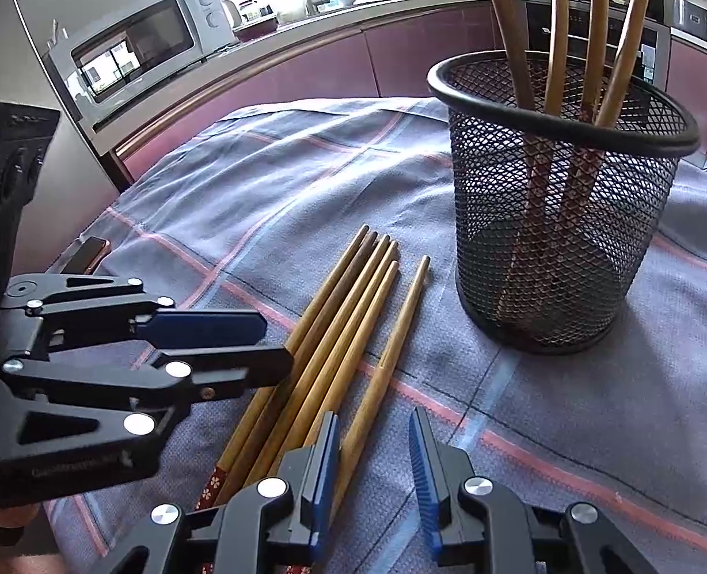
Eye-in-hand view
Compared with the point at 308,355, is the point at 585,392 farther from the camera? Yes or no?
no
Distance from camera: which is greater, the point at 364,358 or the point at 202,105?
the point at 202,105
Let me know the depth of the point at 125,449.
~72 mm
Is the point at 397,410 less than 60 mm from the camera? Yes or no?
no
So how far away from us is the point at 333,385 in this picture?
~139 mm
